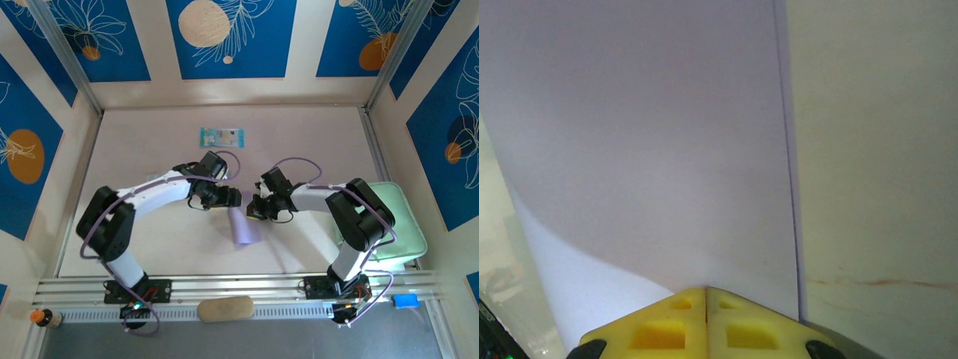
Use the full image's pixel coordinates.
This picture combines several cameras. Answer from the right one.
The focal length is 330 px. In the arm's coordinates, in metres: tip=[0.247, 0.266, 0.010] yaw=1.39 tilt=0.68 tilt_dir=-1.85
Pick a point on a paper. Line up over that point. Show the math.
Paper: pixel (647, 137)
Spot straight below the gripper: (708, 302)
Offset right in the image ~ -0.020 m
Offset up in the image ~ 0.046 m
Image right, in the arm's axes = (cos(yaw), sin(yaw)) = (cos(1.39), sin(1.39)) = (0.180, 0.984)
Image up, in the arm's axes = (-sin(yaw), cos(yaw)) = (-0.984, 0.180)
Move = offset right * image right + offset up * image up = -0.020 * (0.180, 0.984) + 0.046 * (-0.984, 0.180) = (-0.049, -0.011) m
Goal = tip + move = (0.247, 0.266) + (-0.049, -0.011) = (0.198, 0.255) m
Length of the move = sqrt((-0.049)**2 + (-0.011)**2) = 0.050 m
Lined up before moving (within 0.02 m)? 0.050 >= 0.02, so no
